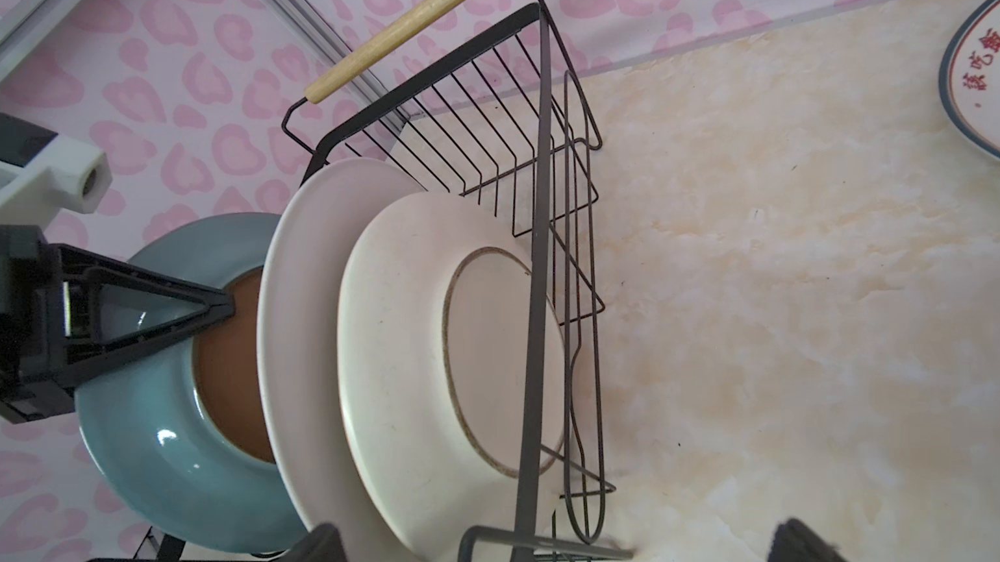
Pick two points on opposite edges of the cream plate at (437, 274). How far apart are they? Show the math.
Physical size ~ 18.3 cm
Edges: (419, 555), (440, 193)
Size in pixels = sqrt((440 - 419)**2 + (555 - 193)**2) = 363 px
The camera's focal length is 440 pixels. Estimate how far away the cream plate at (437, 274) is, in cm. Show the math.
Distance = focal length * physical size / size in pixels = 440 * 18.3 / 363 = 22.2 cm
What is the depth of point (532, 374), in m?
0.210
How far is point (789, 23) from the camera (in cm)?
44.2
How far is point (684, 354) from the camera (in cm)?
33.8
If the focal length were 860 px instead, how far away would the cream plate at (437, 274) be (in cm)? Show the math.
Distance = focal length * physical size / size in pixels = 860 * 18.3 / 363 = 43.4 cm
